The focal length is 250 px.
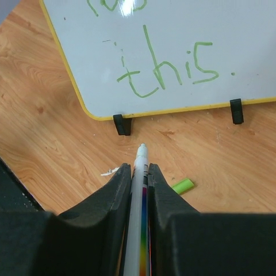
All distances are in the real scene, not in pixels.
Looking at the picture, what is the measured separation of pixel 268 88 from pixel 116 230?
10.62 inches

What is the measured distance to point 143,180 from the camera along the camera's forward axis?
0.403ft

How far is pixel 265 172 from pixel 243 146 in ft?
0.134

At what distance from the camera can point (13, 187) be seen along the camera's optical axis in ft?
1.410

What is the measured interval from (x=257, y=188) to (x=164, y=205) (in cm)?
23.7

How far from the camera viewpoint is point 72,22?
0.306 meters

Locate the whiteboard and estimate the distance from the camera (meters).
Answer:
(265, 40), 0.253 meters

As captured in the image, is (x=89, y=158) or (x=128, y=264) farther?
(x=89, y=158)

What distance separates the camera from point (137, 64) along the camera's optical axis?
0.310 m

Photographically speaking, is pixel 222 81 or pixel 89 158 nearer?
pixel 222 81

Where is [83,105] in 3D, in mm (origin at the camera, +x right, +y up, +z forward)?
(-80, 48, 367)

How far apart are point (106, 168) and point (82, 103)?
0.335 feet

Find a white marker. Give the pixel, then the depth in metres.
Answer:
[142,154], 0.161 metres

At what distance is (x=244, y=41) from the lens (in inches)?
10.21

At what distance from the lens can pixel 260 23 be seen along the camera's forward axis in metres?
0.246

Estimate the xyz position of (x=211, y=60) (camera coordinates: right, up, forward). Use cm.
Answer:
(8.6, 9.0, 28.1)

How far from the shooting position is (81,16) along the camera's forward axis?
0.298 metres

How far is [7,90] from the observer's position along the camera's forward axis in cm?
54.2
